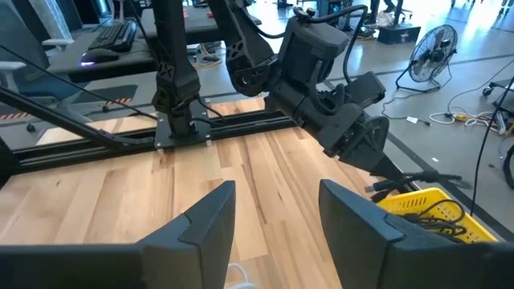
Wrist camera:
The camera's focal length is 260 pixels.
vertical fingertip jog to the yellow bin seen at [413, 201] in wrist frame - Down by 15.1 cm.
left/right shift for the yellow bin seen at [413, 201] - Right by 21.8 cm.
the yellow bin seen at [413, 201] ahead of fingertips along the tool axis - 22.6 cm.
